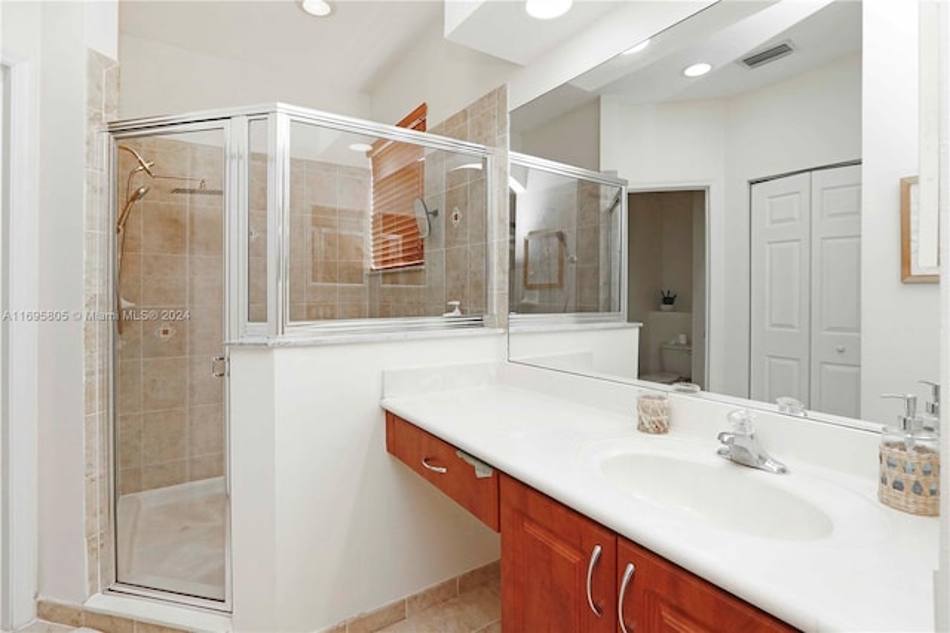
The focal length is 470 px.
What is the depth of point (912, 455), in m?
0.819
